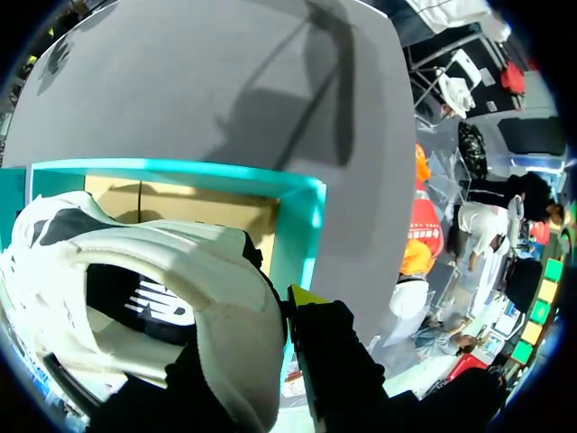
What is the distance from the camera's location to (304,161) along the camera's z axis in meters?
0.278

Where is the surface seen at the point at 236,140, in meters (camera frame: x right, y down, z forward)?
(-0.063, -0.107, 0.256)

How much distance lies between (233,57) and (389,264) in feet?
1.591

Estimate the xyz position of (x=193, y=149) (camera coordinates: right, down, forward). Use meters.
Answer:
(-0.126, -0.095, 0.245)

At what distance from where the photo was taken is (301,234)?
0.534 ft

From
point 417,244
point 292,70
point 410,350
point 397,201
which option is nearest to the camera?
point 292,70

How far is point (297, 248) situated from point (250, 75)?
0.893ft

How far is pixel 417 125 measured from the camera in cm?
117.5

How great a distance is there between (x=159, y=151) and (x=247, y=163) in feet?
0.462

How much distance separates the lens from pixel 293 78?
10.13 inches

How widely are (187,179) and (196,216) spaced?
0.090m

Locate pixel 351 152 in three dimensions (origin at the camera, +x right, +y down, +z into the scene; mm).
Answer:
(117, -102, 290)

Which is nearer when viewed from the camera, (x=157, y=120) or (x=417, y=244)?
(x=157, y=120)

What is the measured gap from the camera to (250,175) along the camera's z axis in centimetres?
12.8

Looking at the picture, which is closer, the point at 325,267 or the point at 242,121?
the point at 242,121

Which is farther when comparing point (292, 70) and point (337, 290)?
point (337, 290)

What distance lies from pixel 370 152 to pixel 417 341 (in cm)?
232.9

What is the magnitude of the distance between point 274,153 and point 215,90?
141 millimetres

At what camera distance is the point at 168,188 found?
0.778 ft

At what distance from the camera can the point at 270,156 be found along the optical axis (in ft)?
0.878

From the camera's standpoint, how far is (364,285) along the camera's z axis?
1.076 feet

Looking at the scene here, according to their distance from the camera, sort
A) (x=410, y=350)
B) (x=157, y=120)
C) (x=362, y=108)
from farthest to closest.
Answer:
1. (x=410, y=350)
2. (x=362, y=108)
3. (x=157, y=120)

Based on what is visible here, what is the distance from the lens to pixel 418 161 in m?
1.058
